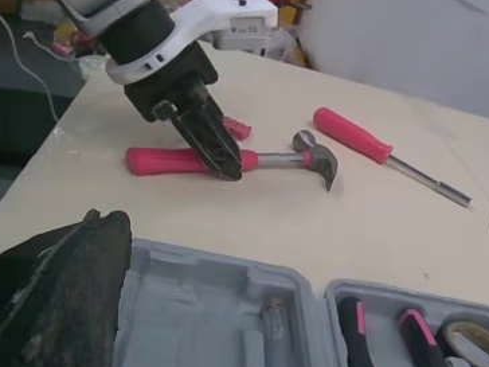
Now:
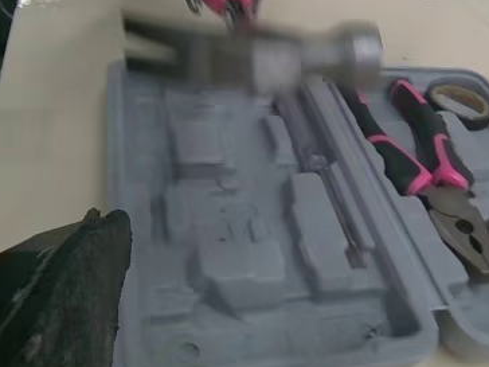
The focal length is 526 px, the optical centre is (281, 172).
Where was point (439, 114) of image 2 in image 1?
[450, 362]
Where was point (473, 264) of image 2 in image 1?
out of view
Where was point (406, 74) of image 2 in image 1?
[420, 302]
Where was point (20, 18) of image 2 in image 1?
[35, 167]
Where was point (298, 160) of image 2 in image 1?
out of view
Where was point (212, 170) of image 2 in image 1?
out of view
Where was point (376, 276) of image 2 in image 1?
out of view
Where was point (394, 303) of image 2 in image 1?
out of view
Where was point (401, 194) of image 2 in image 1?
out of view
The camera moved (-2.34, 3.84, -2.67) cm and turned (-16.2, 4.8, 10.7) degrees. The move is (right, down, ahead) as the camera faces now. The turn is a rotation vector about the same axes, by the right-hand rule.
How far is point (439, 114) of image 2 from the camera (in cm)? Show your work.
In image 1: (450, 362)
Lens distortion: small
With the camera's turn undone = (450, 362) rotated by (16.2, -4.8, -10.7) degrees = (412, 176)
Disparity in y = 176 − 114 = 62 px
Pixels from centre = 176 − 172 = 4 px
Depth = (focal length × move down − pixels from centre × move ahead) / disparity = (526 × 3.84 − 4 × (-2.67)) / 62 = (2019.84 − (-10.68)) / 62 = 2030.52 / 62 = 32.8 cm
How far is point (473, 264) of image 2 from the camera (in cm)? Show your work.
In image 1: out of view, so can't triangulate
Depth ≈ 23.4 cm
